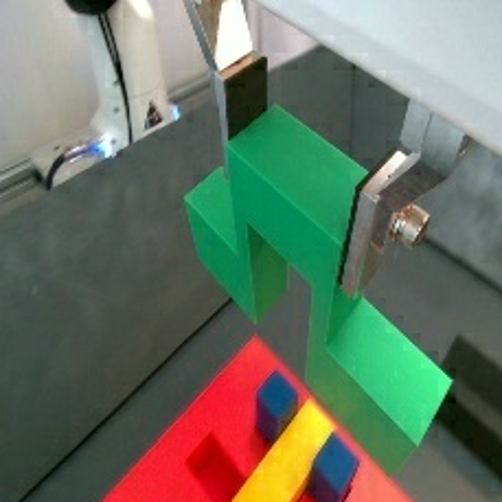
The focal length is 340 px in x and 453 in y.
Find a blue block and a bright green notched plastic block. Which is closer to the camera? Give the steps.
Blue block: at (277, 397), depth ≈ 32.1 cm
Bright green notched plastic block: at (288, 200), depth ≈ 13.8 cm
Comparison: 13.8 < 32.1
Answer: bright green notched plastic block
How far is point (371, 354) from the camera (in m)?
0.17
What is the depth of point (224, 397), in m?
0.38
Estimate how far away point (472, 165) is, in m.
0.58
